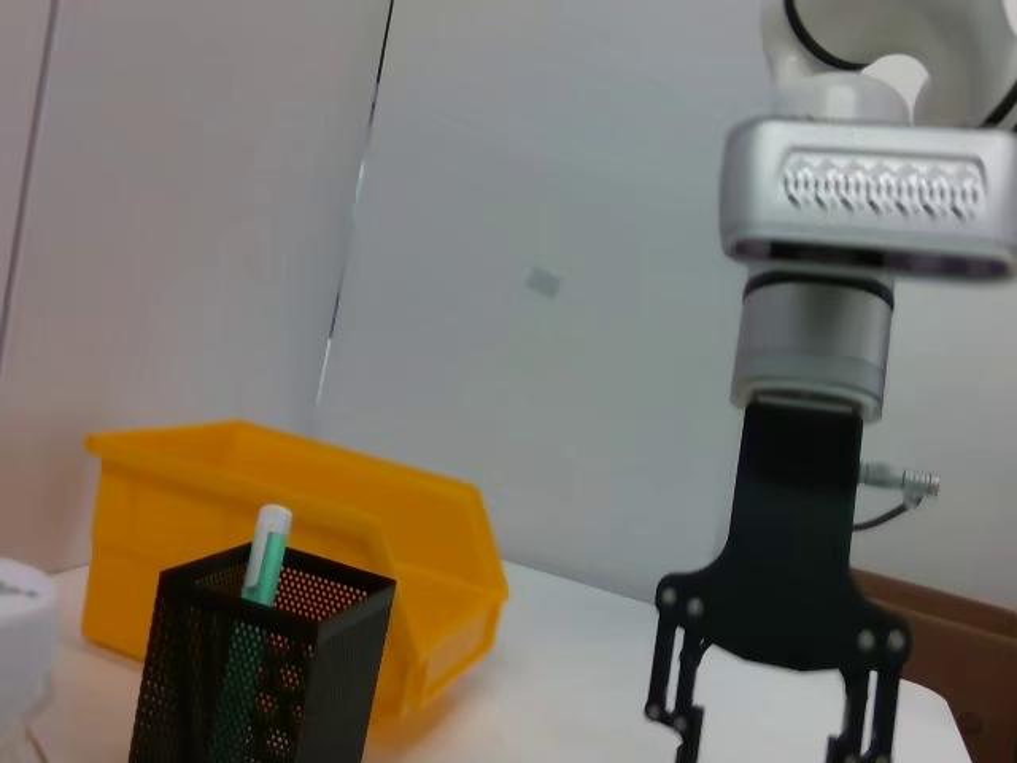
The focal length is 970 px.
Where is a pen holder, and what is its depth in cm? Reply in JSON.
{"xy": [248, 682], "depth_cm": 36.2}
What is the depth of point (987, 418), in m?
2.778
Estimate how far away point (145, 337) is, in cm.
68.3
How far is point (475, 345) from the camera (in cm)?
93.7
